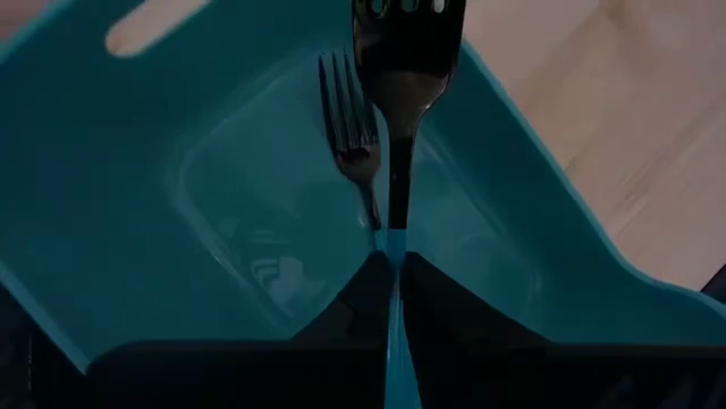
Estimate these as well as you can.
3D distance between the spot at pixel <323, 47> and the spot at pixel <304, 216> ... 7.9 centimeters
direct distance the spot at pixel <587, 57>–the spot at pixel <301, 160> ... 16.0 centimeters
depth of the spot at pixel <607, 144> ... 19.7 centimeters
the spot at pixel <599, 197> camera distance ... 19.8 centimeters
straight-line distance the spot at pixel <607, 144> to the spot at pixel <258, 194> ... 18.5 centimeters
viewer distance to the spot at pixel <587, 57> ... 19.3 centimeters
